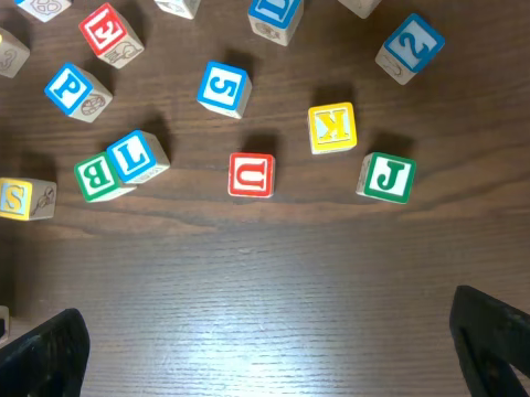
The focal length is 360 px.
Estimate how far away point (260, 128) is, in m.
0.281
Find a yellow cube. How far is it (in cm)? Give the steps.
Pixel: (331, 117)
Endpoints: (329, 105), (335, 151)
Span in pixels = sqrt((335 - 329)^2 + (151 - 105)^2) = 46 px
Actual span: about 3.2 cm
Depth = focal length * actual span / span in pixels = 360 * 3.2 / 46 = 25.0 cm
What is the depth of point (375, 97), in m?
0.269
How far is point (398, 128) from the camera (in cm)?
26.8
